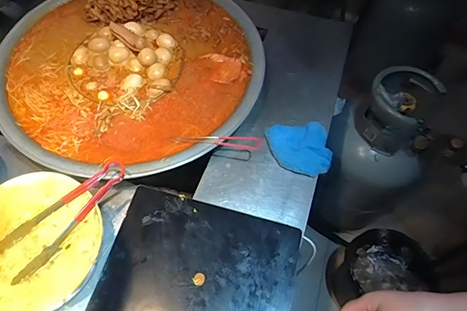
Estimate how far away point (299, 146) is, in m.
0.712
